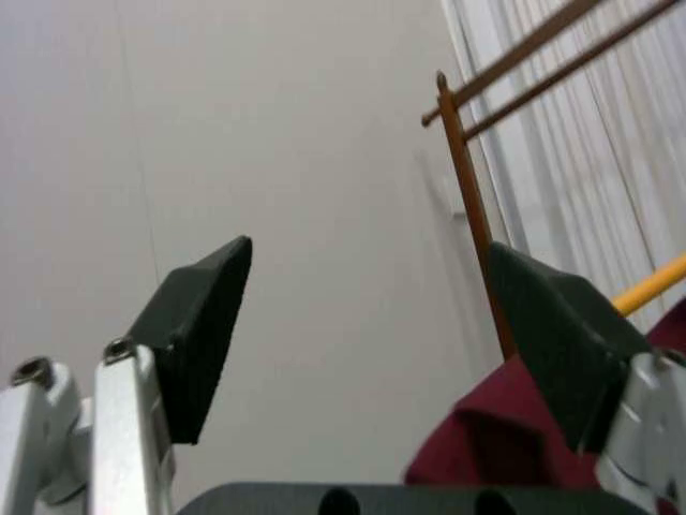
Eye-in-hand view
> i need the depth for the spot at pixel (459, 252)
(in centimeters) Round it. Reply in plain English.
The spot at pixel (459, 252) is at a depth of 101cm.
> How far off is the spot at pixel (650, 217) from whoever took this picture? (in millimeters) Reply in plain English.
The depth of the spot at pixel (650, 217) is 970mm.
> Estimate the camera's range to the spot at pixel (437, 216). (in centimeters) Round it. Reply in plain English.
The range from the camera to the spot at pixel (437, 216) is 98cm.
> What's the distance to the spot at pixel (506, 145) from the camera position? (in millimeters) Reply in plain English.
The depth of the spot at pixel (506, 145) is 1141mm.
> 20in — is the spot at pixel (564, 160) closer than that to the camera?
nope
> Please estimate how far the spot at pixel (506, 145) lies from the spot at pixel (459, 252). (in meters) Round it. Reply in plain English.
The 3D distance between the spot at pixel (506, 145) and the spot at pixel (459, 252) comes to 0.36m.
